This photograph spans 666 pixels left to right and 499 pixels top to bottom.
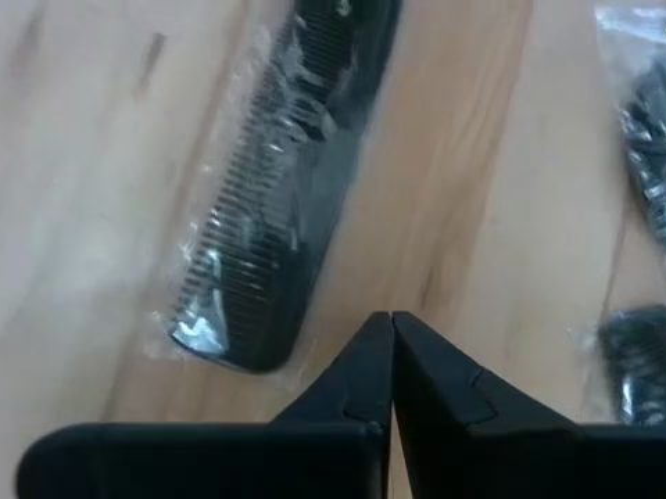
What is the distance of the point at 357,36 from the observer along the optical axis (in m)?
0.120

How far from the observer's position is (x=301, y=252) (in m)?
0.113

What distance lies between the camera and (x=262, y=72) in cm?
11.5

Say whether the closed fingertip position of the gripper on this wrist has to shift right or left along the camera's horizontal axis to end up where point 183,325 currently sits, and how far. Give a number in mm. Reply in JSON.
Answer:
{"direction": "left", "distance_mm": 50}

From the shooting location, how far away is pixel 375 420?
0.057 metres

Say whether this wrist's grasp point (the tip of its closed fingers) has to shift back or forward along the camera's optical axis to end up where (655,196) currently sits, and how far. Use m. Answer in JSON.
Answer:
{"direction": "forward", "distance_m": 0.020}

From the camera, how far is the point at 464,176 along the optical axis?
122mm

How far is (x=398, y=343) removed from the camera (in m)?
0.087

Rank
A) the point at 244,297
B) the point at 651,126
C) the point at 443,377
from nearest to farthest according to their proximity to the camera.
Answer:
the point at 443,377, the point at 244,297, the point at 651,126

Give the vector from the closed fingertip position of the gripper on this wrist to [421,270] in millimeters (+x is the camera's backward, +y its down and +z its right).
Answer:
(-9, -14, 8)

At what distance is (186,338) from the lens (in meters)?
0.106

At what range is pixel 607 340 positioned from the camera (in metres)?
0.125

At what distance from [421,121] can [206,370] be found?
84 mm

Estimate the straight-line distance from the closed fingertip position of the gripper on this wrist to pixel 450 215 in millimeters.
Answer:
35

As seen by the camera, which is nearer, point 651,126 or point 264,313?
point 264,313

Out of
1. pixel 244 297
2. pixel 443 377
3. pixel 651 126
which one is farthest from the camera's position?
pixel 651 126

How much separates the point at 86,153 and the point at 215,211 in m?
0.032

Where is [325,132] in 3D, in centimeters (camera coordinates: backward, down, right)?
(-11.6, -3.0, -0.2)

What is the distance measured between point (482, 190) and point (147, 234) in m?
0.087

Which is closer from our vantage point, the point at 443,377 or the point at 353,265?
the point at 443,377

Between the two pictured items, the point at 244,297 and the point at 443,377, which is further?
the point at 244,297

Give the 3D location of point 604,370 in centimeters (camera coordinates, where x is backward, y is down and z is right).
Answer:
(-12.4, 3.5, 7.8)

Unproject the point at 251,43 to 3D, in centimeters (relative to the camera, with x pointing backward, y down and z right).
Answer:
(-11.5, -5.2, -2.0)

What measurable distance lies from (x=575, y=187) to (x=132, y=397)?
0.129 metres

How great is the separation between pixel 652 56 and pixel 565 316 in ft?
0.288

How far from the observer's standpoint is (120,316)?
0.343ft

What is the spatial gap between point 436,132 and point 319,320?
6.0 centimetres
